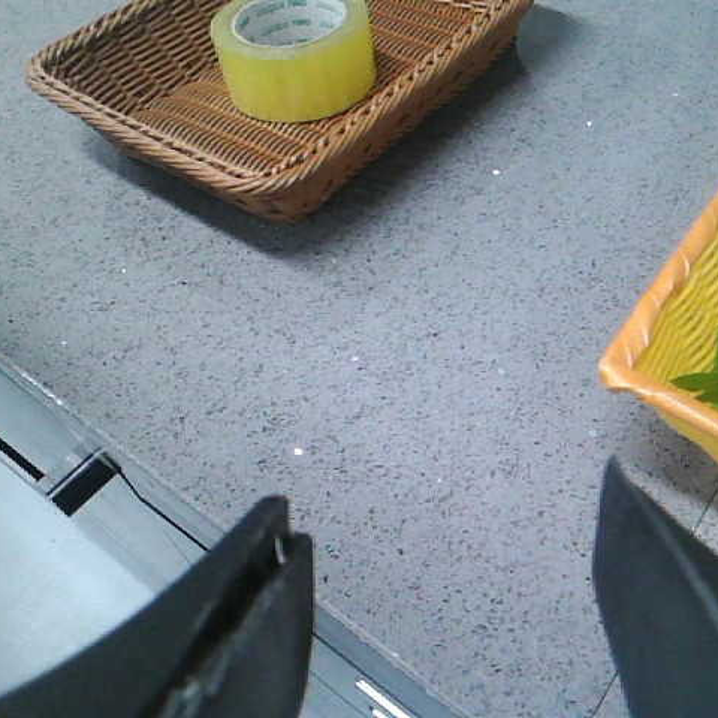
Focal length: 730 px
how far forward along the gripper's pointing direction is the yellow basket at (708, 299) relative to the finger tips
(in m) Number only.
0.240
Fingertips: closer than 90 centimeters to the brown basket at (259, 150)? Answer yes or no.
Yes
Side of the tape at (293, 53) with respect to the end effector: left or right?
left
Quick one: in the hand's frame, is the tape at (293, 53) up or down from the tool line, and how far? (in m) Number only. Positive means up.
0.078
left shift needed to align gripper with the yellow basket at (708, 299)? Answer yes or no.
No
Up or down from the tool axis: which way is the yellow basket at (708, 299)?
down
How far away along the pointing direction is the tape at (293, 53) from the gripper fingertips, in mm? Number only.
426
